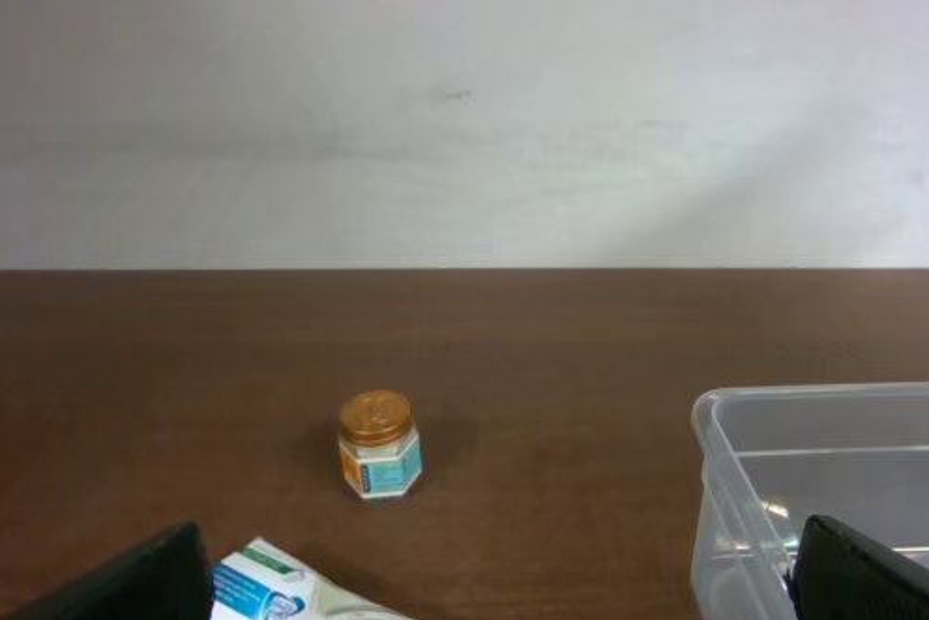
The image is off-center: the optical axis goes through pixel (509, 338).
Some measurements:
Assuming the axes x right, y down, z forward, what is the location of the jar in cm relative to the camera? (-6.8, 5.0, 32.4)
